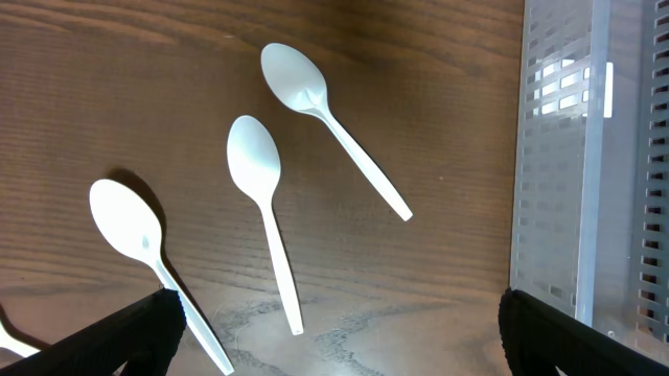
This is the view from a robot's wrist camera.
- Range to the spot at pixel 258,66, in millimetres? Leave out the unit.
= 252
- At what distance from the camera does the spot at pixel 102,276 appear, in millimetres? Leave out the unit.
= 245
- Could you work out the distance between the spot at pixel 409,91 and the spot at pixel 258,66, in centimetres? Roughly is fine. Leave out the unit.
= 12
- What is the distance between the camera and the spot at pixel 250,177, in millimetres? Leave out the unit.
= 250
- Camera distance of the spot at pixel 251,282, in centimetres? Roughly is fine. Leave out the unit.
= 25
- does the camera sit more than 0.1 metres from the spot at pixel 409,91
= Yes.
